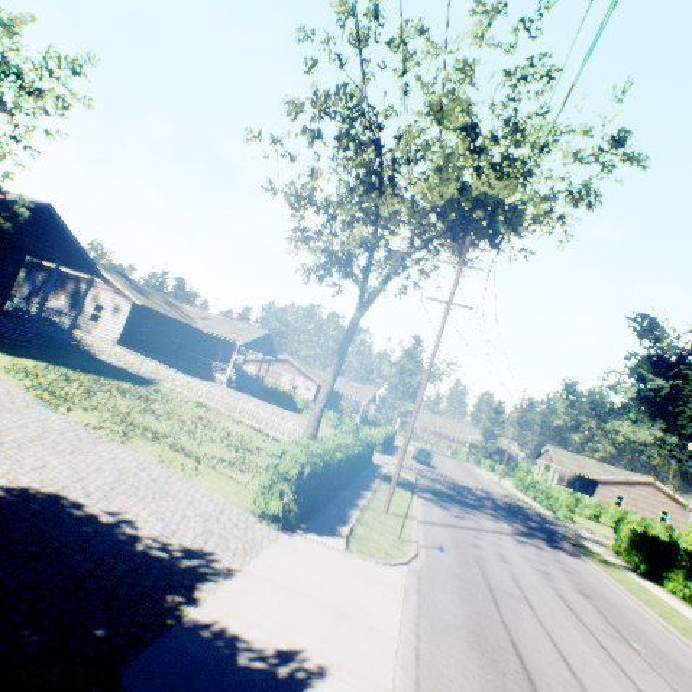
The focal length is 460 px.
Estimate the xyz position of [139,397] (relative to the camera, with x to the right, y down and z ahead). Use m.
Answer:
(-9.66, 2.38, 21.21)

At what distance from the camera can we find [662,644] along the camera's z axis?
573 inches

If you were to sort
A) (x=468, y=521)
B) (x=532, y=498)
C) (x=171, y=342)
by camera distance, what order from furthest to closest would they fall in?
(x=532, y=498)
(x=171, y=342)
(x=468, y=521)

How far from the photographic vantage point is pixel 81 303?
25.3 metres

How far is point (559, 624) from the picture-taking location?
13.0 meters

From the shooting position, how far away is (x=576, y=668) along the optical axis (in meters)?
10.5

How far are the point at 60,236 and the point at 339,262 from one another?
46.4 feet

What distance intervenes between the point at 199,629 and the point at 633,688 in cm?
956

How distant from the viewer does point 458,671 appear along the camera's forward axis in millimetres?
8402

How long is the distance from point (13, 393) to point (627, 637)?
19.5m

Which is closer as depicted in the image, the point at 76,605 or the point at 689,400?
the point at 76,605

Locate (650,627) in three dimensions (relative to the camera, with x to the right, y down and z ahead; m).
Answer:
(9.98, 9.25, 16.09)

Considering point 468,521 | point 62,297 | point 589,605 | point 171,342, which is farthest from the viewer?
point 171,342

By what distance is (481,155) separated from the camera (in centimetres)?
2247

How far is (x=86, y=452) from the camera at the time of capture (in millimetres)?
11659

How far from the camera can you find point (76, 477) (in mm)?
10002

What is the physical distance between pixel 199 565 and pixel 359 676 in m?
3.49

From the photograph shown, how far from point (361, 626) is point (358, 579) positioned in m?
2.21

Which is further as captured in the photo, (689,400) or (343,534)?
(689,400)

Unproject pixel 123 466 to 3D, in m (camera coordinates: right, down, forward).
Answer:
(-5.80, 3.13, 11.86)

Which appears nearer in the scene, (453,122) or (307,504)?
(307,504)

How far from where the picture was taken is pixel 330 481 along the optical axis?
16591 mm

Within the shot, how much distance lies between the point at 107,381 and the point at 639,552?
98.8ft
